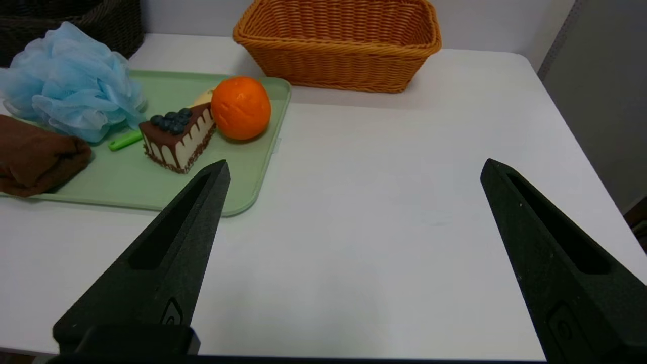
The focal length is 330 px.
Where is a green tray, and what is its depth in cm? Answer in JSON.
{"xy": [122, 180], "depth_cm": 38.2}
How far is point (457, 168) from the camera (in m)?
0.40
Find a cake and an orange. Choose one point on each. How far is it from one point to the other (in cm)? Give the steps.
Cake: pixel (178, 132), depth ≈ 36.9 cm
Orange: pixel (241, 107), depth ≈ 38.1 cm
Gap in the image plane ≈ 7.4 cm
Depth gap = 38.1 − 36.9 = 1.2 cm
Distance = √(gap in the image plane² + depth gap²) = √(7.4² + 1.2²) = 7.5 cm
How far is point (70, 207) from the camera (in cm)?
35.6
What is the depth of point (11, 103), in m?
0.38
